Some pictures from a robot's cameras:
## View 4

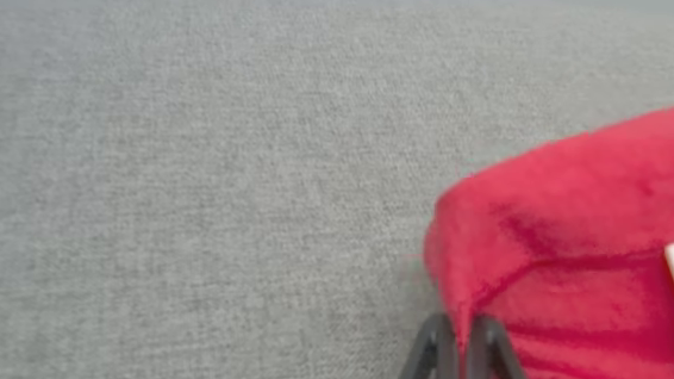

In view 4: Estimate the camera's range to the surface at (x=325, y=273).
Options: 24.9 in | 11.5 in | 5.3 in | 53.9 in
5.3 in
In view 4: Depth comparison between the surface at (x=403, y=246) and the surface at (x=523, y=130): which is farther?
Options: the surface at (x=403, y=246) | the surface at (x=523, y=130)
the surface at (x=523, y=130)
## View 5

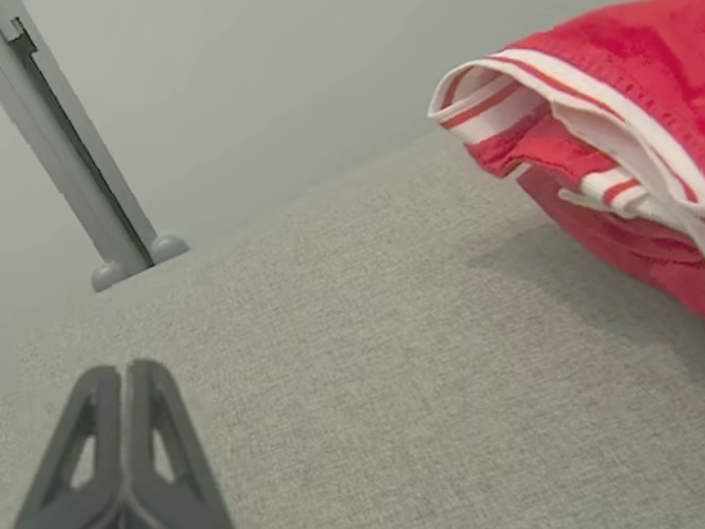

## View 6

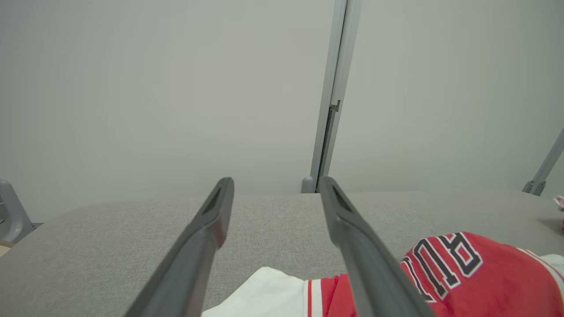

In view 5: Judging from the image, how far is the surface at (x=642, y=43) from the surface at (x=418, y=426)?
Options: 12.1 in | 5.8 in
5.8 in
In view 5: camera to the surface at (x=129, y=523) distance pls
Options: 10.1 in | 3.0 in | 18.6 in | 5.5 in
3.0 in
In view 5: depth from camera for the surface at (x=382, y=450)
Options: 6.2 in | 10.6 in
10.6 in
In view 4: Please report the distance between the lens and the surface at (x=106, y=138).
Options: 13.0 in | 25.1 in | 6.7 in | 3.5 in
6.7 in
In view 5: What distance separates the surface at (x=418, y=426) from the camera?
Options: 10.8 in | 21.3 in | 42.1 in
10.8 in
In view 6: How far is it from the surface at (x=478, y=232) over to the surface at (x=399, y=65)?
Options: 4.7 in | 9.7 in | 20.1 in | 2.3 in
20.1 in
